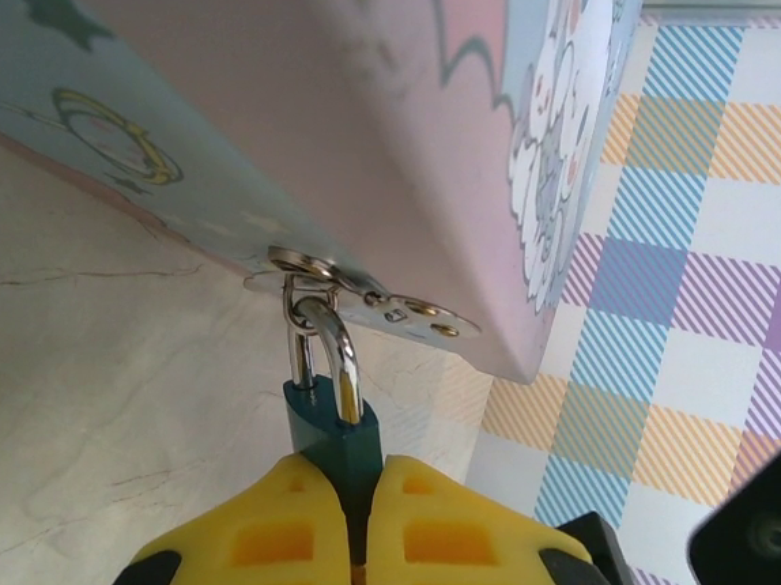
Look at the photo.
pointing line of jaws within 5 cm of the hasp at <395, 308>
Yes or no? yes
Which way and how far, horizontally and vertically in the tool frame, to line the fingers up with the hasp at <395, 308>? The gripper should go 7 mm right and 27 mm up.
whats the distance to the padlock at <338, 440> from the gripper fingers That's about 18 mm.
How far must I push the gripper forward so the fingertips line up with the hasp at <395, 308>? Still 18 mm.
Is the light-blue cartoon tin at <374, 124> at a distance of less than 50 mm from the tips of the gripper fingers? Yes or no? no
